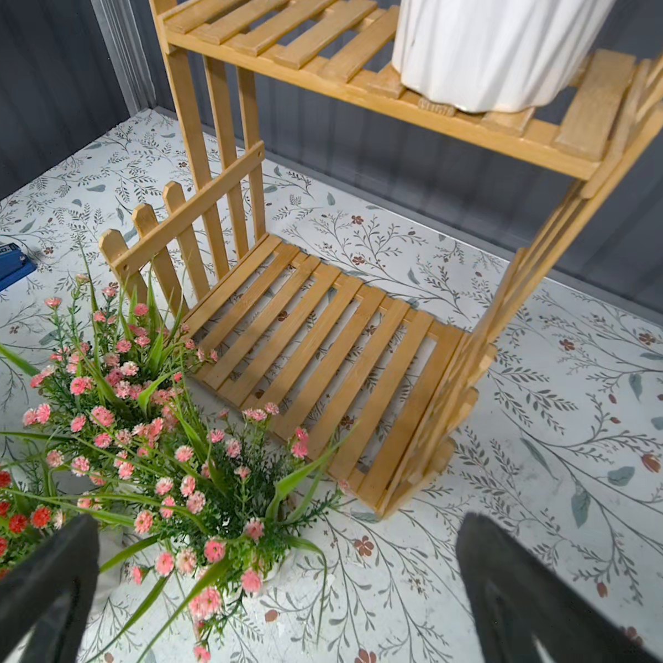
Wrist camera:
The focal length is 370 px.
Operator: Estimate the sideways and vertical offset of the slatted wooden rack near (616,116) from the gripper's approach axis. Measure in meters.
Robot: 0.157 m to the right, 0.093 m up.
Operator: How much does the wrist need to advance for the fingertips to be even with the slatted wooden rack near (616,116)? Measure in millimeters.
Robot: 142 mm.
